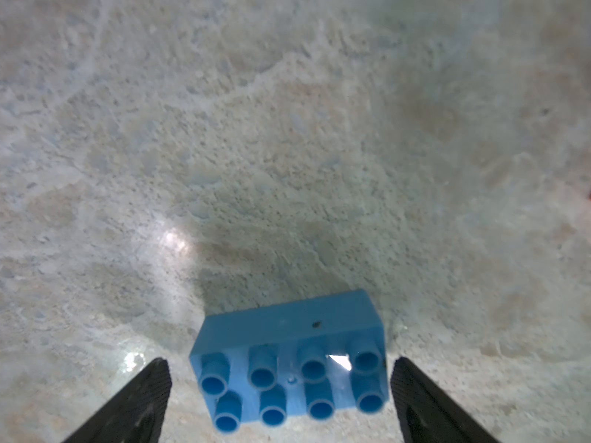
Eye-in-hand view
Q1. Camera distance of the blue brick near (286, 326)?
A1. The camera sees the blue brick near (286, 326) at a depth of 86 mm.

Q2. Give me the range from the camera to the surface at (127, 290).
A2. The photo places the surface at (127, 290) at a depth of 92 mm.

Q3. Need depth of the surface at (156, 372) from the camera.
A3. From the viewpoint of this photo, the surface at (156, 372) is 82 mm away.

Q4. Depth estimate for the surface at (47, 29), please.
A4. The surface at (47, 29) is at a depth of 68 mm.

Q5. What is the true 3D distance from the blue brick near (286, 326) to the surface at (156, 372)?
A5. The distance of the blue brick near (286, 326) from the surface at (156, 372) is about 47 mm.

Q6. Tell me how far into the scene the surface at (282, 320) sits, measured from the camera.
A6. Measured from the camera, the surface at (282, 320) is 89 mm away.

